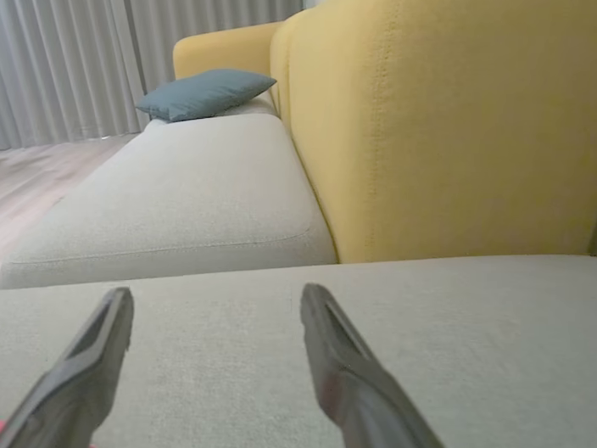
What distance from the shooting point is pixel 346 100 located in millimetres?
587

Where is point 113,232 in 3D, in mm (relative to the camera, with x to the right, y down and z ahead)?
(-300, 11, 641)

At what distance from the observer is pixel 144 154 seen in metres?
1.094

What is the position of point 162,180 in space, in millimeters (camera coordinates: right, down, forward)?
(-274, -91, 826)

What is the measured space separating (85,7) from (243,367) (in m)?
3.904

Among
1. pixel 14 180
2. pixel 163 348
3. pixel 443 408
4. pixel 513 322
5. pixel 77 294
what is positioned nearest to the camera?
pixel 443 408

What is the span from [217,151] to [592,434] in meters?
0.918

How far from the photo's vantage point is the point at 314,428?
25.1 centimetres

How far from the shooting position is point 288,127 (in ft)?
5.131

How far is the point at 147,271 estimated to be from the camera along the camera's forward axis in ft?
1.982

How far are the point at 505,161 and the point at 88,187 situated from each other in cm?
75.1

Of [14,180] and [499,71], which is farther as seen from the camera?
[14,180]

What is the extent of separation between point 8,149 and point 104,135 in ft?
3.208

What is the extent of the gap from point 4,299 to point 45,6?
12.454ft

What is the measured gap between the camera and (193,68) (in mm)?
2742

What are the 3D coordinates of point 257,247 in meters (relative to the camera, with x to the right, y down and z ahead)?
(-0.061, 0.035, 0.628)

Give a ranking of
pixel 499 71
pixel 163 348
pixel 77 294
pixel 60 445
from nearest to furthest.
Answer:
pixel 60 445 → pixel 163 348 → pixel 77 294 → pixel 499 71

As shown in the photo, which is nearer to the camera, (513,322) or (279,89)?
(513,322)

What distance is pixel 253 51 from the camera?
106.76 inches

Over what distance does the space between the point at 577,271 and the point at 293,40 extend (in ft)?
3.933

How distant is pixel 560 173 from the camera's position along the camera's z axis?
0.560 meters

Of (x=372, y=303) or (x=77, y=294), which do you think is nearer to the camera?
(x=372, y=303)

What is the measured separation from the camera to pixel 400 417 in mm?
73
